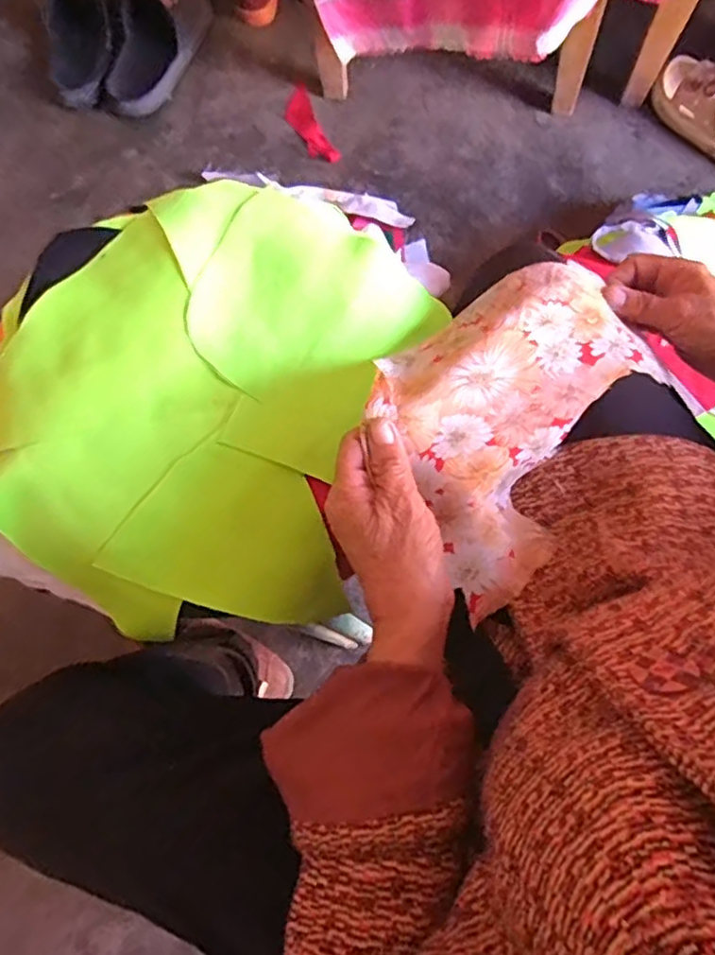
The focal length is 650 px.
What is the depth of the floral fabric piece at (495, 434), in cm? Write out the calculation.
Opposite edges: (420, 492), (645, 343)
Real size ≈ 16.8 cm
Size in the image = √((645 - 420)² + (492 - 343)²) = 270 px
Depth = focal length · real size / size in the image = 650 · 16.8 / 270 = 40.4 cm
